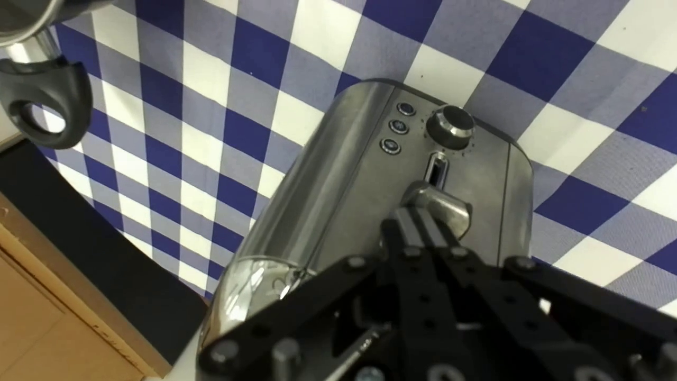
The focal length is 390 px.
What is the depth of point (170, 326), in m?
0.866
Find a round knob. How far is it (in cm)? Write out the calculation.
Pixel: (451, 126)
Opposite edges: (432, 115), (470, 138)
Size in the image = sqrt((470 - 432)^2 + (138 - 115)^2) = 44 px
Real size ≈ 2.6 cm
Distance = focal length * real size / size in the image = 390 * 2.6 / 44 = 23.0 cm
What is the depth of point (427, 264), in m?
0.122
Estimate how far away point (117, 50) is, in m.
0.341
